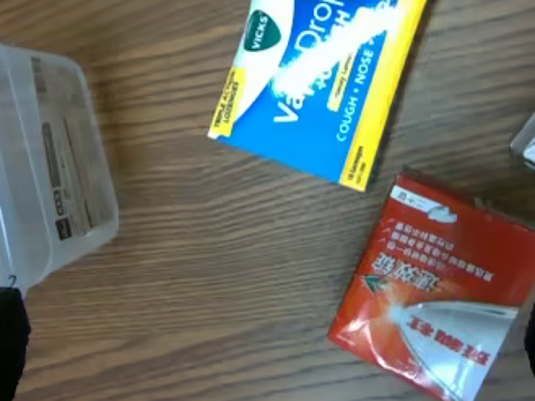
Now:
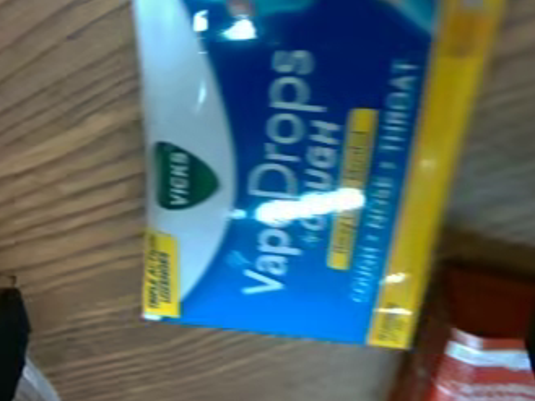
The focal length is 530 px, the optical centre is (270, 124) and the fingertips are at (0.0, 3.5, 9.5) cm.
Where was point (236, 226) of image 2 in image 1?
[282, 68]
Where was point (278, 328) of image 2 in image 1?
[288, 159]
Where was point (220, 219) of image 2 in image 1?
[275, 62]
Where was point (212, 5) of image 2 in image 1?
out of view
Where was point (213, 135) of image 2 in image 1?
[285, 9]
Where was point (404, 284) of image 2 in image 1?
[369, 132]
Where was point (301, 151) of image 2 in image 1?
[328, 26]
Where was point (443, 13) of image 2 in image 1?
out of view
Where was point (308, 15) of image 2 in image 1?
out of view
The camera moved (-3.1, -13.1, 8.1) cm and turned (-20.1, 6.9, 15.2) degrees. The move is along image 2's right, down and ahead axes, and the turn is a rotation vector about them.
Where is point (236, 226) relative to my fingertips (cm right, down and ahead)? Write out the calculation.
Match in image 1: (282, 68)
Lens distortion: small
Corrected for the turn = (282, 68) rotated by (20.1, -6.9, -15.2) degrees = (172, -127)
Disparity in y = -127 - 226 = -353 px
Pixels from centre = -127 - 124 = -251 px
Depth = (focal length * move down - pixels from centre * move ahead) / disparity = (530 * (-13.1) - (-251) * 8.1) / (-353) = (-6943 - (-2033.1)) / (-353) = -4909.9 / (-353) = 13.9 cm
Right of the camera = (x - centre x) * depth / focal length = (236 - 270) * 13.9 / 530 = -0.9 cm
Down from the camera = (y - centre y) * depth / focal length = (226 - 124) * 13.9 / 530 = 2.7 cm
Offset = (right, down, depth) - fingertips = (-0.9, 2.7, 13.9) - (0.0, 3.5, 9.5) = (-0.9, -0.8, 4.4) cm
Is that point where the fingertips would close? no
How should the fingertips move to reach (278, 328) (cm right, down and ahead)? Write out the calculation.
Match in image 1: (288, 159)
Lens distortion: small
Corrected for the turn = (288, 159) rotated by (20.1, -6.9, -15.2) degrees = (207, -27)
Disparity in y = -27 - 328 = -355 px
Pixels from centre = -27 - 124 = -151 px
Depth = (focal length * move down - pixels from centre * move ahead) / disparity = (530 * (-13.1) - (-151) * 8.1) / (-355) = (-6943 - (-1223.1)) / (-355) = -5719.9 / (-355) = 16.1 cm
Right of the camera = (x - centre x) * depth / focal length = (278 - 270) * 16.1 / 530 = 0.2 cm
Down from the camera = (y - centre y) * depth / focal length = (328 - 124) * 16.1 / 530 = 6.2 cm
Offset = (right, down, depth) - fingertips = (0.2, 6.2, 16.1) - (0.0, 3.5, 9.5) = (0.2, 2.7, 6.6) cm
Is that point where the fingertips would close? no
